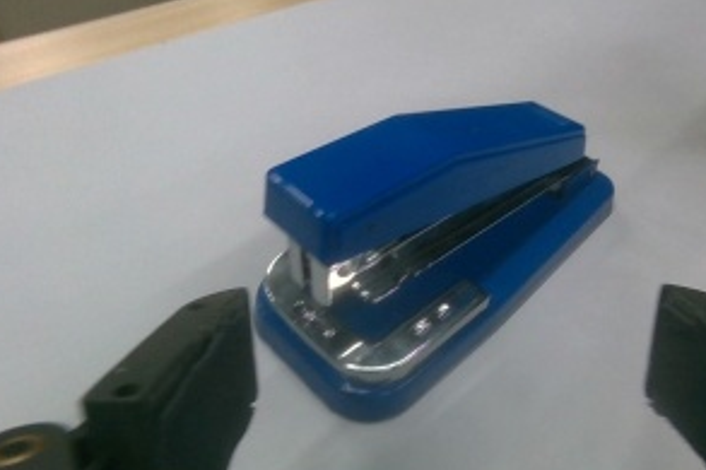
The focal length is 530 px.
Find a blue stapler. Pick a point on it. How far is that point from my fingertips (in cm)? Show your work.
Where the fingertips would meet: at (444, 319), depth ~ 11.4 cm
Blue stapler: at (437, 208), depth ~ 12.9 cm
Ahead = object depth - fingertip depth = 12.9 - 11.4 = 1.5 cm
Right of the fingertips ~ -0.1 cm
Down from the fingertips ~ -2.6 cm
Straight-line distance = sqrt(ahead**2 + right**2 + down**2) = sqrt(1.5**2 + (-0.1)**2 + (-2.6)**2) = 3.0 cm
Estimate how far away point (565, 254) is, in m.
0.178
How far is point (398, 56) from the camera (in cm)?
27.2
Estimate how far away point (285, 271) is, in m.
0.147
